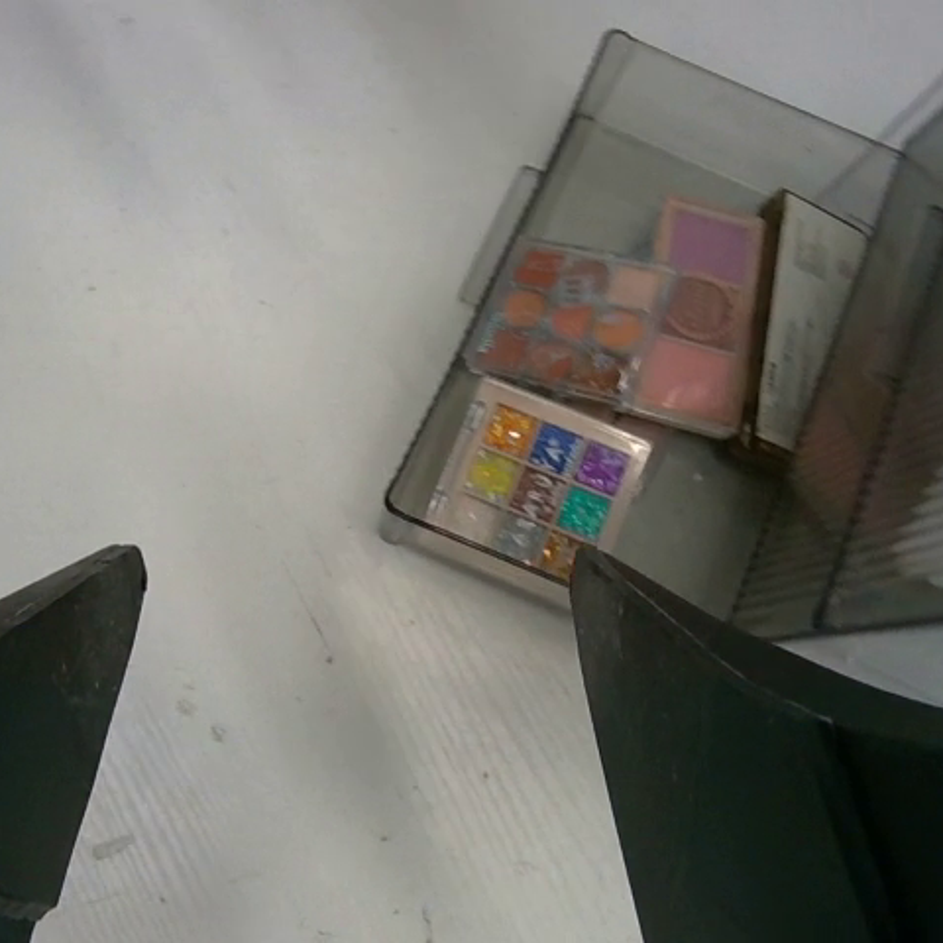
**Question:** How far must the arm move sideways so the gripper is aligned with the small multicolour eyeshadow palette near (545, 482)? No need to be exact. Reply in plain English.
**Answer:** Best guess: 7 cm right.

**Question:** What lateral correction lines the TCP up with the long dark compact near (810, 315)? No need to be exact. Reply in plain English.
**Answer:** Roughly 18 cm right for the long dark compact near (810, 315).

**Question:** Does the TCP fall short of the long dark compact near (810, 315) after 12 cm along its heading? Yes or no?
**Answer:** Yes.

